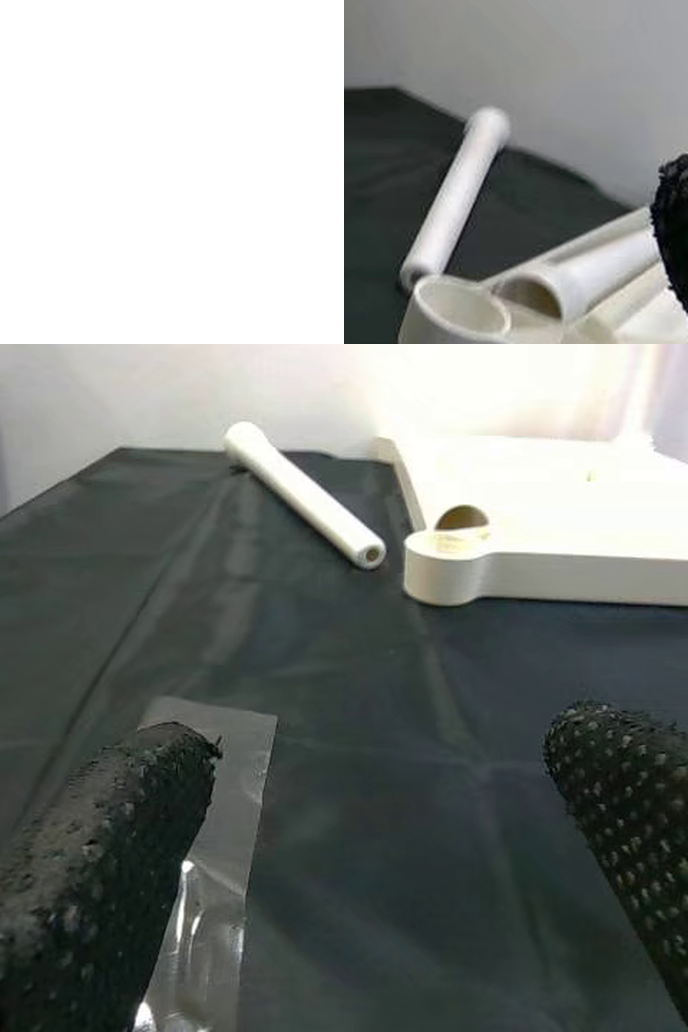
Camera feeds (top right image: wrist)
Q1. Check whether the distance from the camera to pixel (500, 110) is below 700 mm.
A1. No.

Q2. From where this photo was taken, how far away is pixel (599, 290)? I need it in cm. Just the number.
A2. 48.0

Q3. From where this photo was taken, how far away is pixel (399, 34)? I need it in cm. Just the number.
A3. 90.1

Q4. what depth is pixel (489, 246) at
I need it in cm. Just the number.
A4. 55.0

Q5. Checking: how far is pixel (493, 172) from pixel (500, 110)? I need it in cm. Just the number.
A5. 16.3

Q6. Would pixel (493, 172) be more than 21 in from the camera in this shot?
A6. Yes.

